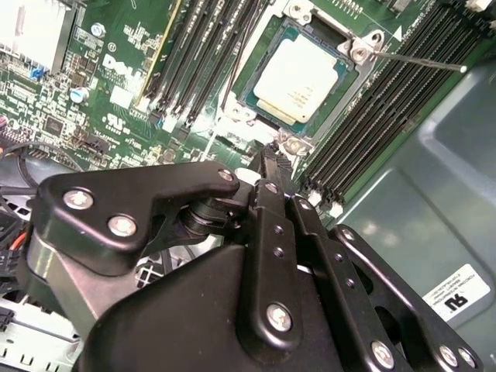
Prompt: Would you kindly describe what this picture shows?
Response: A black robotic gripper is positioned over the inside of a computer, with a green circuit board and a metal case wall in view.

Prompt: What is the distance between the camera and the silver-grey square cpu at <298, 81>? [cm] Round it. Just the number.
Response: 19

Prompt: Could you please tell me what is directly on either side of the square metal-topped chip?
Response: Rows of long black slots

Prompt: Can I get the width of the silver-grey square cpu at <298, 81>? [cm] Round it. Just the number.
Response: 4

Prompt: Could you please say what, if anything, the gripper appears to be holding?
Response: Nothing clearly visible in its grip

